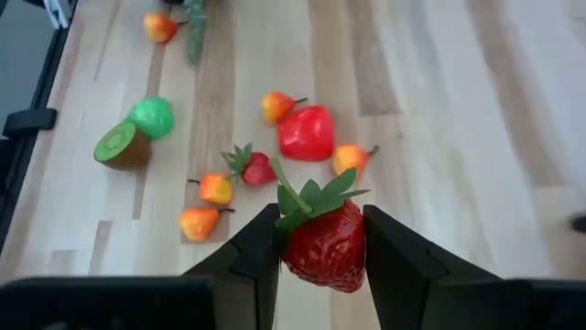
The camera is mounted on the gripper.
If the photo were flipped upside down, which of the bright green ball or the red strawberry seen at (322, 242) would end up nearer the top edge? The red strawberry
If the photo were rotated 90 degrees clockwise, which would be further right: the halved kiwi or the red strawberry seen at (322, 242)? The halved kiwi
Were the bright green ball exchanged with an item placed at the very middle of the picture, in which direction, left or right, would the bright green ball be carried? Right
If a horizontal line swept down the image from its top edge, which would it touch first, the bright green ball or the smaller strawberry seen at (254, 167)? The bright green ball
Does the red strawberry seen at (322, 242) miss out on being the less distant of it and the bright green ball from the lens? No
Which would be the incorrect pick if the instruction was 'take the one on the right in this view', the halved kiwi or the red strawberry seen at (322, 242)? The halved kiwi
